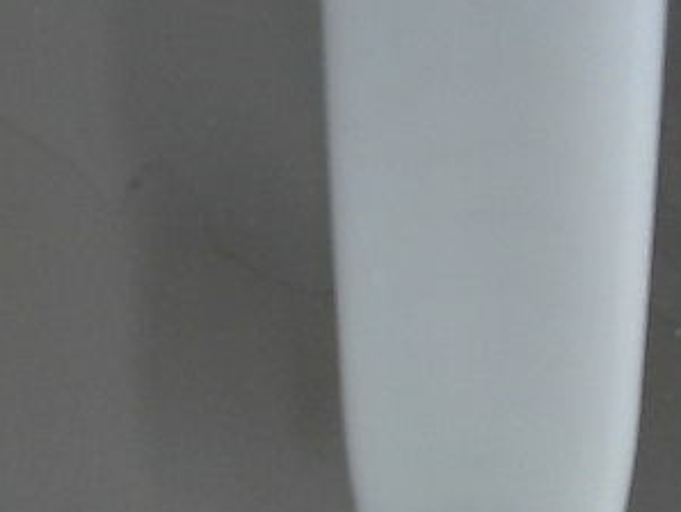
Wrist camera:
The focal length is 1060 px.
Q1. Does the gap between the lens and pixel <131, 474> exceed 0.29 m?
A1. no

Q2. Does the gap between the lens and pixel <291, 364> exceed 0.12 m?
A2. yes

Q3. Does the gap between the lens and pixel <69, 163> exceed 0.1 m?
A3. yes

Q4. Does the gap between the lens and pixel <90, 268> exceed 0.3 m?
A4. no

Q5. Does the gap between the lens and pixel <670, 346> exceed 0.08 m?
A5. yes

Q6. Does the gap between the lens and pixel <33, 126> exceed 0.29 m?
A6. no

